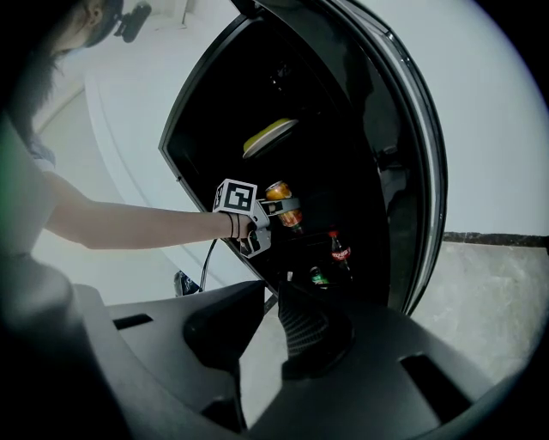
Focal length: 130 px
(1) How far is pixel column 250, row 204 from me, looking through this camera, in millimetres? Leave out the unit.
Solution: 248
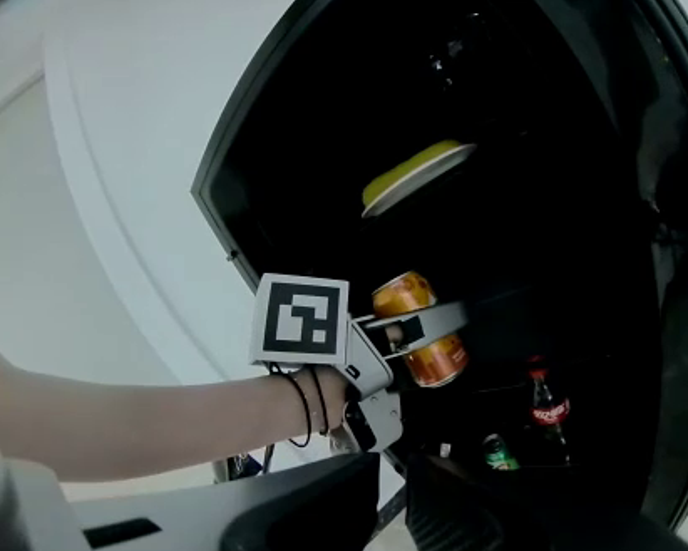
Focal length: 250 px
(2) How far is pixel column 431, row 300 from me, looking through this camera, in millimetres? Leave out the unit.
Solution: 234
